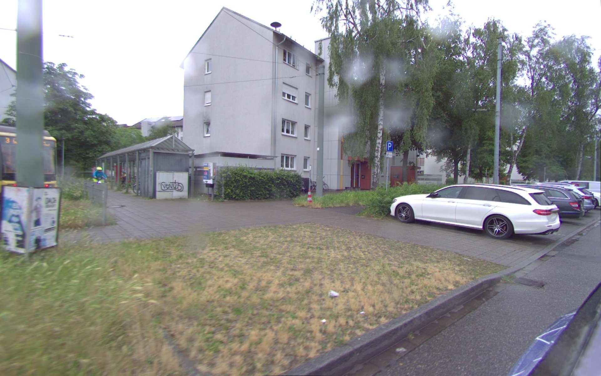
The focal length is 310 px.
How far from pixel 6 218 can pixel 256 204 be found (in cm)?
987

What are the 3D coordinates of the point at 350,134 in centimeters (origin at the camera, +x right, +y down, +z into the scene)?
(310, -275, 1776)

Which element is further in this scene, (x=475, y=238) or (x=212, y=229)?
(x=475, y=238)

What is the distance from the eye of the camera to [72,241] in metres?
5.39

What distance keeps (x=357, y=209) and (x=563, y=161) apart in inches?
2788

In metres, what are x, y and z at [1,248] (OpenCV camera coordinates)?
(-3.99, 0.84, 4.21)

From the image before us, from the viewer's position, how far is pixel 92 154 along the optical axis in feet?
107

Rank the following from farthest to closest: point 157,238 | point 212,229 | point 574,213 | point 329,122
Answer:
1. point 329,122
2. point 574,213
3. point 212,229
4. point 157,238

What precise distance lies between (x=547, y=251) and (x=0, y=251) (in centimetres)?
1036

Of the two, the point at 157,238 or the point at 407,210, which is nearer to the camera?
the point at 157,238

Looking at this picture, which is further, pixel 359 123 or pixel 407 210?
pixel 359 123

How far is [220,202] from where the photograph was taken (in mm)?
14442

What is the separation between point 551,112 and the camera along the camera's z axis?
98.5ft

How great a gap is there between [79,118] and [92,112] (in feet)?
13.3

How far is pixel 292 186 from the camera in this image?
58.6 feet

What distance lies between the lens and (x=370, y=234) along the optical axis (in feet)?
26.7

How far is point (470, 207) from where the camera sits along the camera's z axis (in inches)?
369

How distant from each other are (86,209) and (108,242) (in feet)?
9.15

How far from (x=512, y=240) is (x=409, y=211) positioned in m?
3.23

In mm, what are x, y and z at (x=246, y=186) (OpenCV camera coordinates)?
(-2558, 121, 15950)

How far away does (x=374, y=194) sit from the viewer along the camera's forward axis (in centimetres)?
1261

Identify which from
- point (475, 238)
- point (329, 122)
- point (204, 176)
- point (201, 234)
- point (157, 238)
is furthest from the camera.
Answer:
point (329, 122)

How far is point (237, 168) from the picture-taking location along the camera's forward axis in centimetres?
1563
